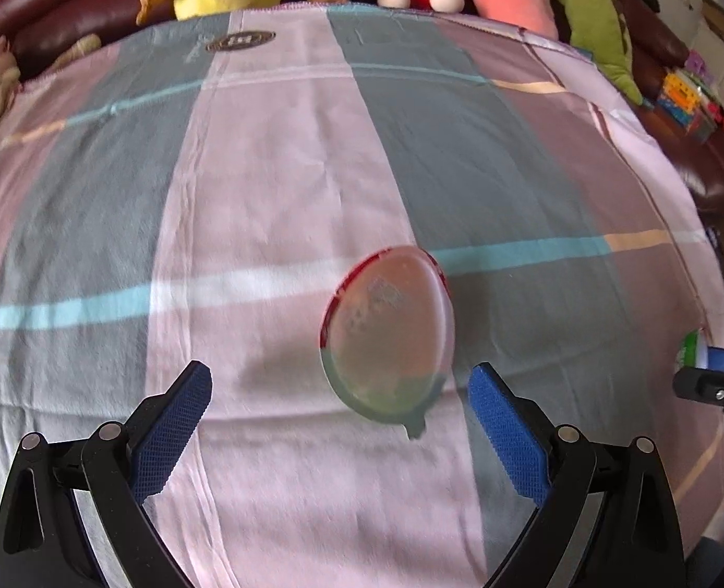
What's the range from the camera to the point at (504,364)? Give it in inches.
5.4 inches from the camera.
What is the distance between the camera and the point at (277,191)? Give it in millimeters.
162 millimeters from the camera.
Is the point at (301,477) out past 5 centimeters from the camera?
yes
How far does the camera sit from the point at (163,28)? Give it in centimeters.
Somewhere near 24.8 centimeters.
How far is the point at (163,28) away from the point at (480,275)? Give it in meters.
~0.472 meters
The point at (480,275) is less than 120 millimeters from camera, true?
no
